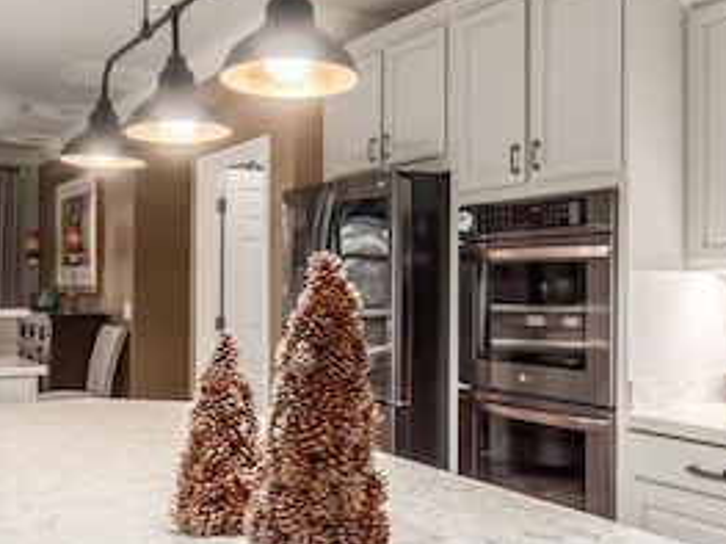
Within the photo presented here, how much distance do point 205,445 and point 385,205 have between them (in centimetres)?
203

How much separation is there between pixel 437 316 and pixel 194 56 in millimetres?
2635

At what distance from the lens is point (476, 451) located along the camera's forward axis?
3.14m

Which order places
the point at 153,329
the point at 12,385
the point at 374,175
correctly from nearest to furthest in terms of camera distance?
1. the point at 374,175
2. the point at 12,385
3. the point at 153,329

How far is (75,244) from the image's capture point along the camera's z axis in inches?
262

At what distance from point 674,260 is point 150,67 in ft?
12.0

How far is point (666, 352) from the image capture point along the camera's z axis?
2.73 meters

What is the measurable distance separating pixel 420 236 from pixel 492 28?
0.81m

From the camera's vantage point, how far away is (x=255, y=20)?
432cm

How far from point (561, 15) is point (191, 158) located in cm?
304

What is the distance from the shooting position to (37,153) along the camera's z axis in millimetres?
8234

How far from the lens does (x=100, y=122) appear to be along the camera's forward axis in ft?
7.50

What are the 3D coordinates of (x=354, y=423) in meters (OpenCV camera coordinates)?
(-0.01, 0.20, 1.12)

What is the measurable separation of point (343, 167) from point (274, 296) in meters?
0.89

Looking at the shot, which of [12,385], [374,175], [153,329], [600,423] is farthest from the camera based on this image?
[153,329]

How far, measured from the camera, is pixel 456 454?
3.23m

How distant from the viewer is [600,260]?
2.68 metres

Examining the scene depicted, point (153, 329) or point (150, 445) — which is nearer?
point (150, 445)

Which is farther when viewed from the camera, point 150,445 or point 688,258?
point 688,258

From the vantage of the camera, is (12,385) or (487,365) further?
(12,385)

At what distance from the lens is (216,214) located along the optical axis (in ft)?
16.9

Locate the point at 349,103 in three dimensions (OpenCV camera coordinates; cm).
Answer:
(-7, -78, 385)

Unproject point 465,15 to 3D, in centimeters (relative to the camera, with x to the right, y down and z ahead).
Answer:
(39, -99, 323)
